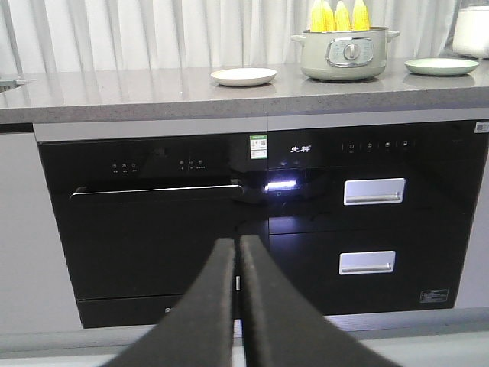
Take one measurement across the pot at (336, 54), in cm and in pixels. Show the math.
True span: about 22.9 cm
Opposite edges: (301, 56), (386, 52)
Span in pixels = sqrt((386 - 301)^2 + (56 - 52)^2) = 85 px
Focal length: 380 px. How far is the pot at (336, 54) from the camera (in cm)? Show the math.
Distance from the camera = focal length * true span / span in pixels = 380 * 22.9 / 85 = 102.4 cm
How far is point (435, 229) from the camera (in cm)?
110.0
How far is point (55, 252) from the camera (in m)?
1.067
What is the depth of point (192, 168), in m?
1.000
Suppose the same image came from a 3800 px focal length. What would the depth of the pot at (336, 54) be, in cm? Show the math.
Distance from the camera = focal length * true span / span in pixels = 3800 * 22.9 / 85 = 1023.8 cm
